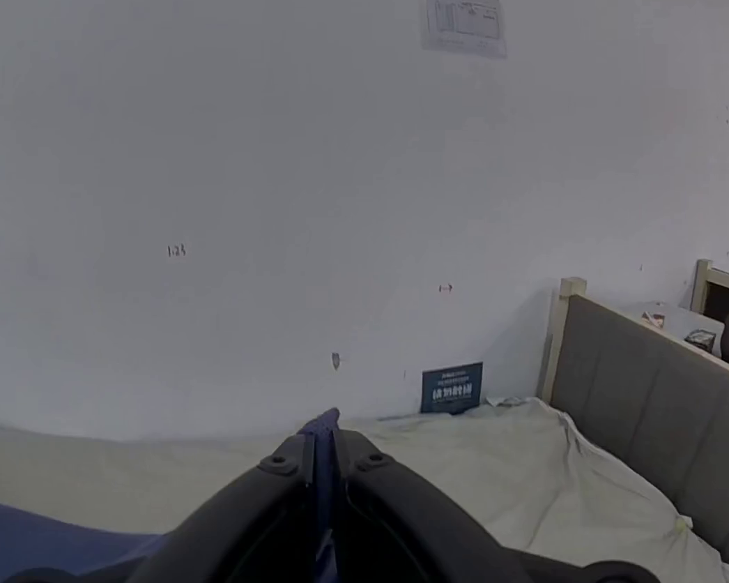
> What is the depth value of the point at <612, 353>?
77.9 centimeters
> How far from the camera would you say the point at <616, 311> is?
79.2 centimeters
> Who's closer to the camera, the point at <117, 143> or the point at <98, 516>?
the point at <98, 516>
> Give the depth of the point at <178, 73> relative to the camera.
66.7 centimeters
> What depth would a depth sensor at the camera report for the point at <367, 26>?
73.2 centimeters
